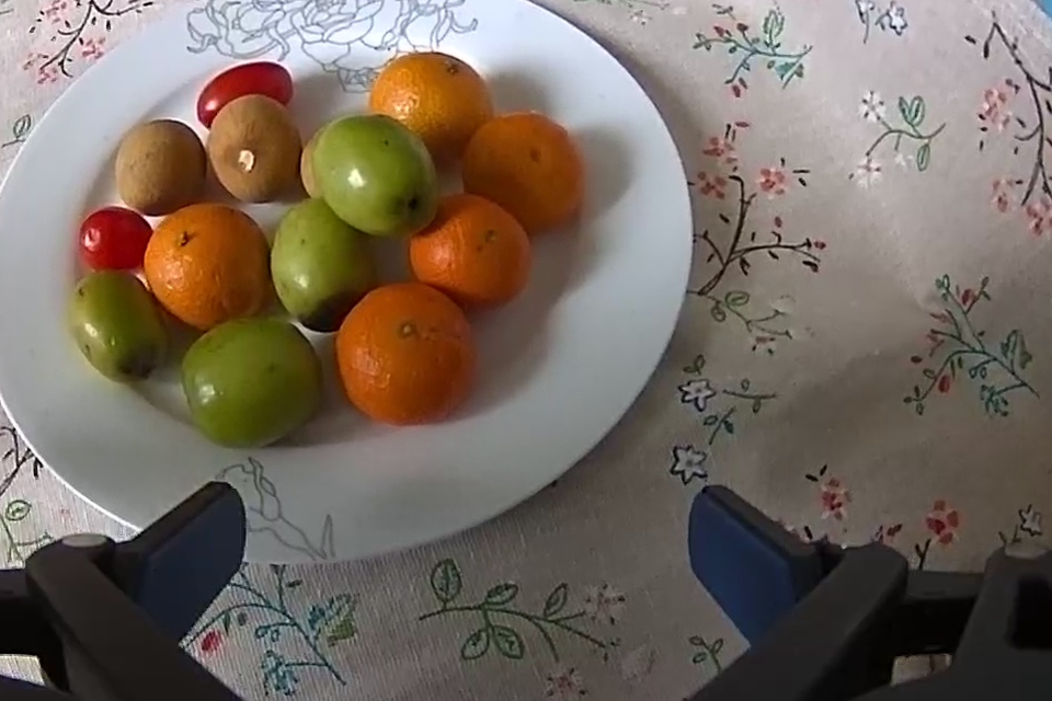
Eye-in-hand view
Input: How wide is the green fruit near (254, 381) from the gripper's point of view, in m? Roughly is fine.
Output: 0.03 m
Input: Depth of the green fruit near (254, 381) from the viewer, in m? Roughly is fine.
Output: 0.17 m
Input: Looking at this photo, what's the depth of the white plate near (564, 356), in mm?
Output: 197 mm
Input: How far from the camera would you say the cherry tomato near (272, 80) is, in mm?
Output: 235 mm
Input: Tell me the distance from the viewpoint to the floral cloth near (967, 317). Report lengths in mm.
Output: 199 mm
